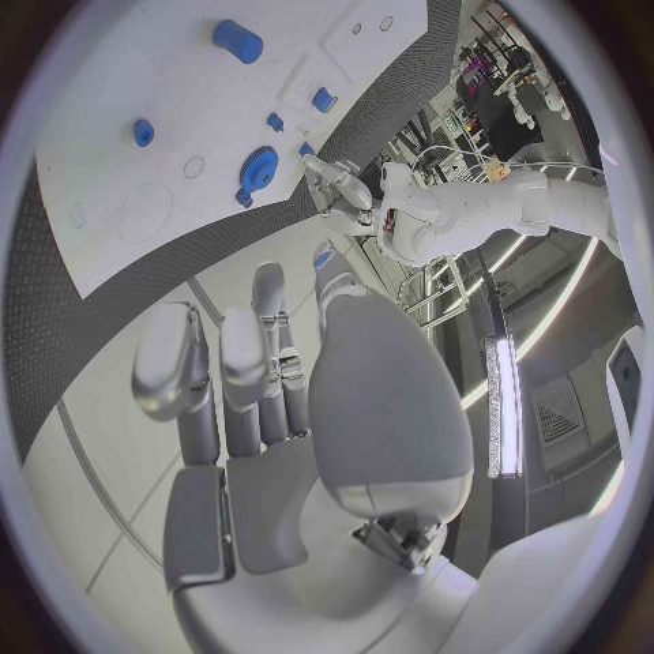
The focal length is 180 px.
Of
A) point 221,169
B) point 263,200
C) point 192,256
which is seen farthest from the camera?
point 263,200

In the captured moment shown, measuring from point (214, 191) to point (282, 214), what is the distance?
10.61 inches

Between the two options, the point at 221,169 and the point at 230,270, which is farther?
the point at 230,270

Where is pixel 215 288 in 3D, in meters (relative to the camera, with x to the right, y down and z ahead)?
(-0.660, -0.196, 1.035)

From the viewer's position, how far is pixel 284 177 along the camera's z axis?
298 mm

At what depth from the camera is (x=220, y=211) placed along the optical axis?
0.23 metres

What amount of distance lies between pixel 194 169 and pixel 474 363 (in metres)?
3.12

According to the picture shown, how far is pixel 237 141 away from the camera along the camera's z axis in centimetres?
15.6

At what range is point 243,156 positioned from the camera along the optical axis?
18.2cm

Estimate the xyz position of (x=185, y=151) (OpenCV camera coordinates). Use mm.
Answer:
(-128, -133, 115)

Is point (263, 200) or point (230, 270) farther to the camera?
point (230, 270)

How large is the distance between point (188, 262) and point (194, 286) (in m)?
0.87

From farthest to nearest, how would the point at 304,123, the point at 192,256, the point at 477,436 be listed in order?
the point at 477,436, the point at 192,256, the point at 304,123

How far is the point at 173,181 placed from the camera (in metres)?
0.13

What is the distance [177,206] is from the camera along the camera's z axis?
15.7 cm

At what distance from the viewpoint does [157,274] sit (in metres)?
0.21

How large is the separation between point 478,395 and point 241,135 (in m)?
1.96

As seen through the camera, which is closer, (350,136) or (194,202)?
(194,202)

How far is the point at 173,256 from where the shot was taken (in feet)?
0.71

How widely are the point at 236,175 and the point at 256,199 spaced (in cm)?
9.5

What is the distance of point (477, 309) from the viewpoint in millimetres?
2481

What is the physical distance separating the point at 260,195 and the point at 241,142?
0.13m

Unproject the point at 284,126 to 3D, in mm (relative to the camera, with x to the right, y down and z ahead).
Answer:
(-50, -214, 187)
